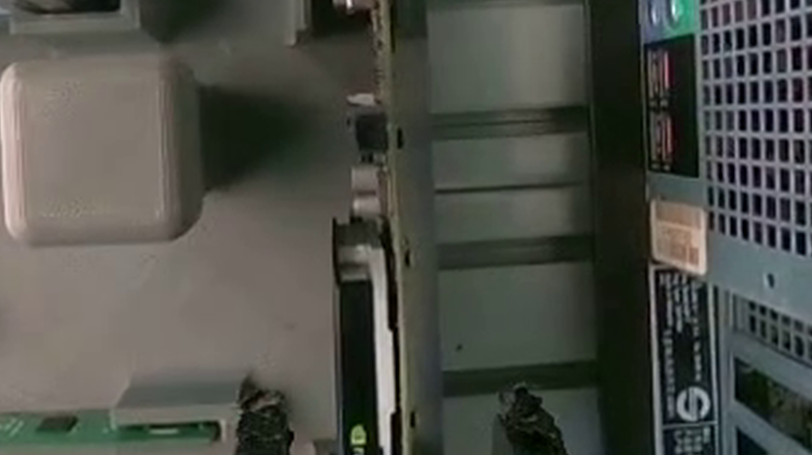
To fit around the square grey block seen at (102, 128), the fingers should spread 3 centimetres.
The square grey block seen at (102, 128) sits 14 centimetres from the camera.
